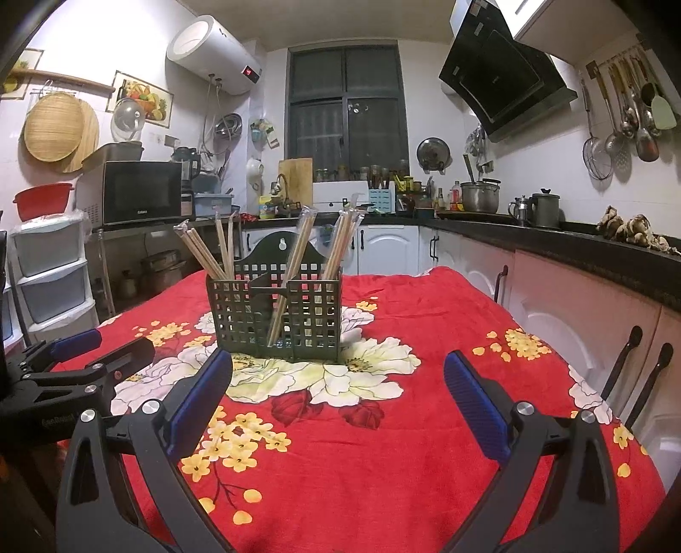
pixel (362,470) depth (from camera)	16 centimetres
pixel (499,240) depth (from camera)	54 centimetres
pixel (413,158) depth (from camera)	207 centimetres
pixel (399,150) depth (from camera)	216 centimetres
pixel (483,225) depth (from camera)	59 centimetres
pixel (316,96) depth (from camera)	218 centimetres
